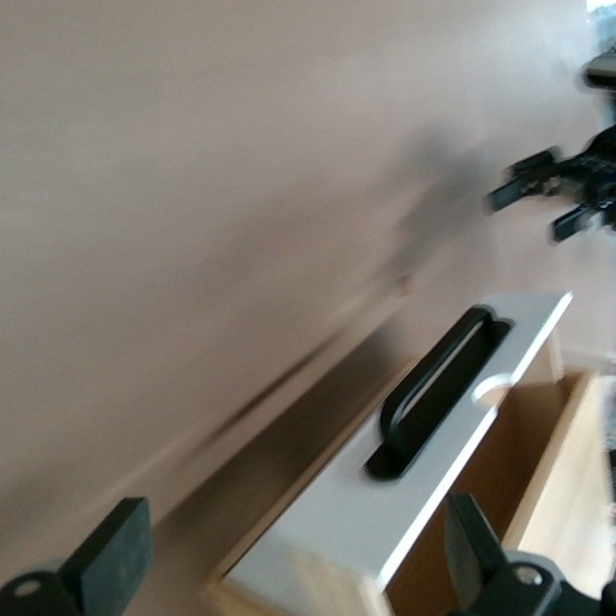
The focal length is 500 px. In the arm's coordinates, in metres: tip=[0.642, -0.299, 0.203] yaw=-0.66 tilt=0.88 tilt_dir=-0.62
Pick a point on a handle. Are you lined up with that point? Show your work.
Handle: at (412, 412)
Where the gripper would land, going straight down: (48, 412)
Error right in the picture ≈ 0.179 m
Error up in the picture ≈ -0.015 m
Picture right, in the arm's axes = (cos(yaw), sin(yaw)) = (cos(-0.66), sin(-0.66)) = (0.790, -0.613)
Picture up, in the arm's axes = (-sin(yaw), cos(yaw)) = (0.613, 0.790)
Move = error right * picture right + error up * picture up = 0.179 * (0.790, -0.613) + (-0.015) * (0.613, 0.790) = (0.132, -0.122) m
Goal = tip + move = (0.642, -0.299) + (0.132, -0.122) = (0.774, -0.421) m
Length of the move = sqrt(0.132^2 + (-0.122)^2) = 0.180 m
Lined up (within 0.02 m)? 0.180 >= 0.02, so no
